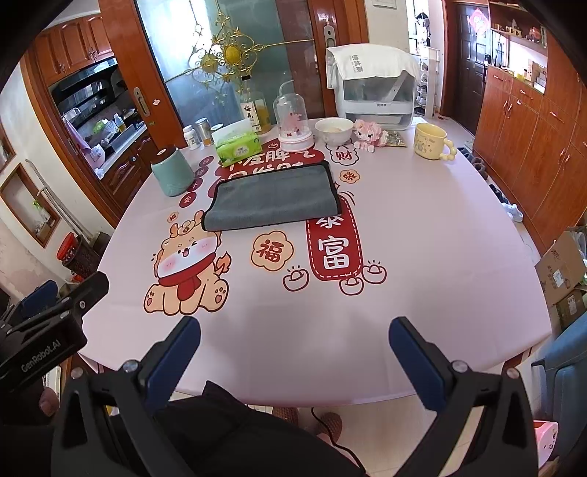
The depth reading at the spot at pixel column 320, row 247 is 0.405 m.
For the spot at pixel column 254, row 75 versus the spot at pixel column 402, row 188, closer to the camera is the spot at pixel column 402, row 188.
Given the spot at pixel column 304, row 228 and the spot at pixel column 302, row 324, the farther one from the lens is the spot at pixel column 304, row 228.
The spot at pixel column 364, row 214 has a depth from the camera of 0.436 m.
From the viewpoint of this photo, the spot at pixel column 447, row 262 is 0.342 m away.
